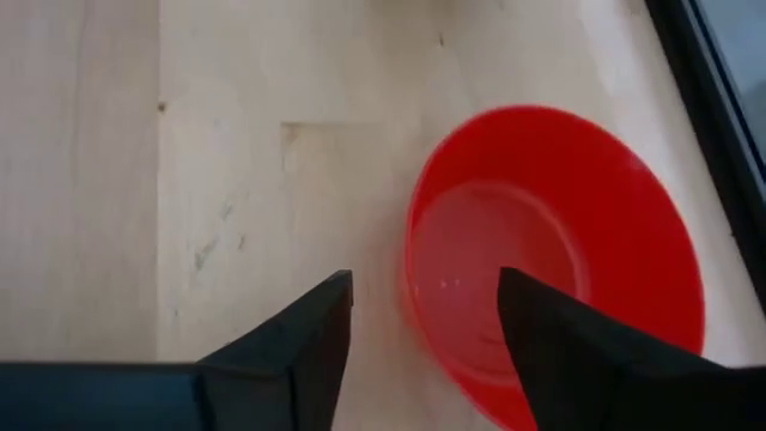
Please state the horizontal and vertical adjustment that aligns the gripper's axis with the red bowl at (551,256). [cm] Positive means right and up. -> 6.7, -2.5
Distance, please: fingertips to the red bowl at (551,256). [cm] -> 9.9
